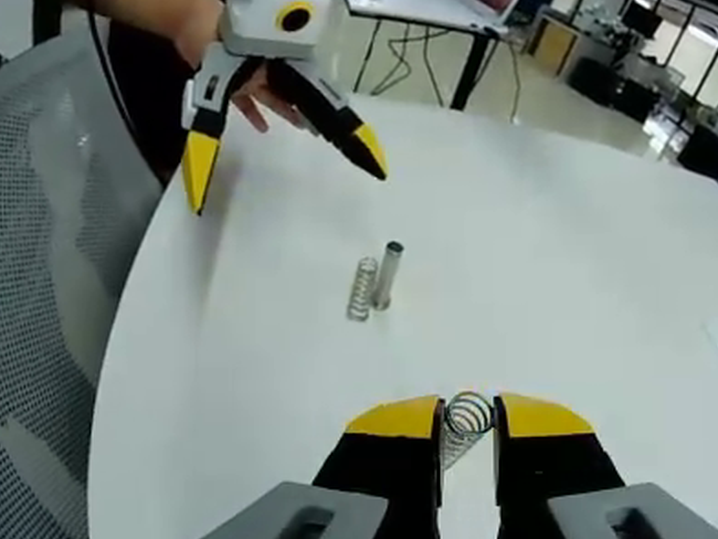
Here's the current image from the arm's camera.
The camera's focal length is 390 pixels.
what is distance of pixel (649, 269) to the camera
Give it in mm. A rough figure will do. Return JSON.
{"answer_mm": 378}
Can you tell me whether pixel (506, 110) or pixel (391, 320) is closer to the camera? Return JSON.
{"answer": "pixel (391, 320)"}
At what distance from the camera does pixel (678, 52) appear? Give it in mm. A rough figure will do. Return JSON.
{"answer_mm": 3642}
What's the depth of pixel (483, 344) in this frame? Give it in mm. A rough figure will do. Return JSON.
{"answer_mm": 277}
